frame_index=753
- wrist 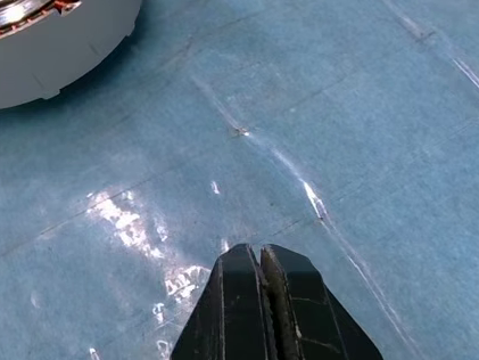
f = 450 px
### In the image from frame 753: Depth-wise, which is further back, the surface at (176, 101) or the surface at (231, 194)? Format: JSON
{"estimate": "surface at (176, 101)"}

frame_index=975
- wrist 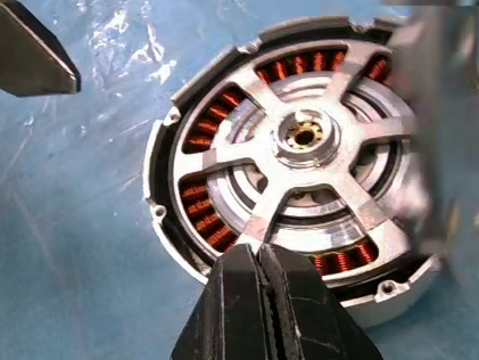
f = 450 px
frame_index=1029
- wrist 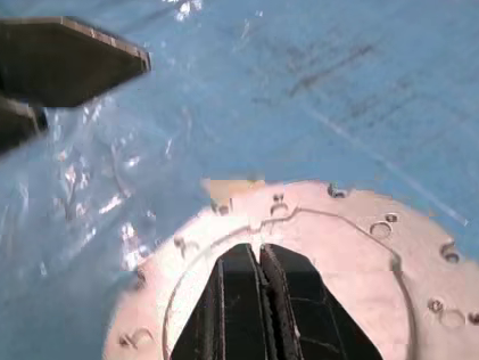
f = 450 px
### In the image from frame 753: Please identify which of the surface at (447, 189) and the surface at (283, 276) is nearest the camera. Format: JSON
{"estimate": "surface at (283, 276)"}

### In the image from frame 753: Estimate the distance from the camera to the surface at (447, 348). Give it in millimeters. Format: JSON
{"estimate_mm": 108}

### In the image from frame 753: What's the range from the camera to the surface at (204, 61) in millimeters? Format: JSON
{"estimate_mm": 166}

